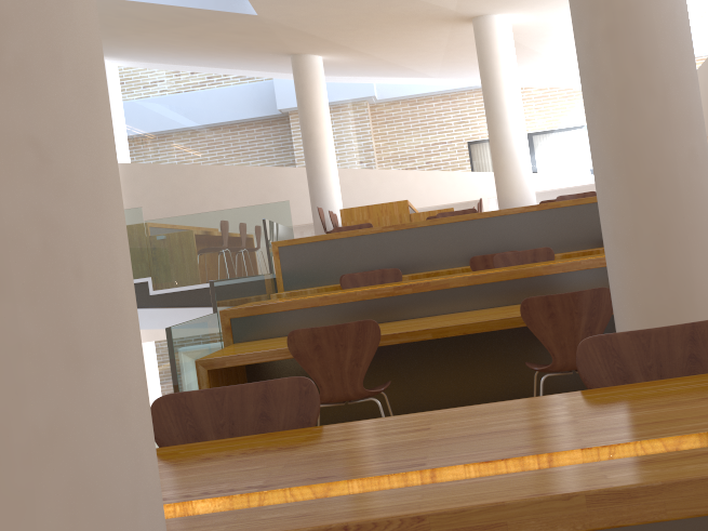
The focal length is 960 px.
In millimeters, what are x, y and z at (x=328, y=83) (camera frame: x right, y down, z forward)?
(-406, -2867, 15116)

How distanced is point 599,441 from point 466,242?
20.8ft

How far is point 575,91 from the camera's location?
48.3ft

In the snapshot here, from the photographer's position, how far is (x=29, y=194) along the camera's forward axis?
871 millimetres

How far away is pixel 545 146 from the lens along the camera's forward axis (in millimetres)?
14774

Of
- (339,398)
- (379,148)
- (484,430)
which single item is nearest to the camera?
(484,430)

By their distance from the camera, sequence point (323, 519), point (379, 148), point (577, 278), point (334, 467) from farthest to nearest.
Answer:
point (379, 148), point (577, 278), point (334, 467), point (323, 519)

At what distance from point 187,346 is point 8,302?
3.42 meters

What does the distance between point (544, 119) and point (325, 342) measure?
37.8ft

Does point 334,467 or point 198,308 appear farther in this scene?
point 198,308

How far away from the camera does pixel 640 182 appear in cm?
334

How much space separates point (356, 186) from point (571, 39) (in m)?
4.44

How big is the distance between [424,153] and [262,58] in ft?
9.65

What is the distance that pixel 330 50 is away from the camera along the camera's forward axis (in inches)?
495

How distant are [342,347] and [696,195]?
1.54 m

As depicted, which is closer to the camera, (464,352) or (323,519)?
(323,519)

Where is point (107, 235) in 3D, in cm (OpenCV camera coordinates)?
(-24, -3, 96)

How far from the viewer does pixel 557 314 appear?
3876mm

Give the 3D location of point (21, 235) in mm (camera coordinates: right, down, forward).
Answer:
(-289, -27, 860)

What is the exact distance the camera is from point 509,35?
34.4 ft

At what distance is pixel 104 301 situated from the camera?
938 millimetres

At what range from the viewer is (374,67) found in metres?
13.9

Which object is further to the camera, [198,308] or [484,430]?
[198,308]
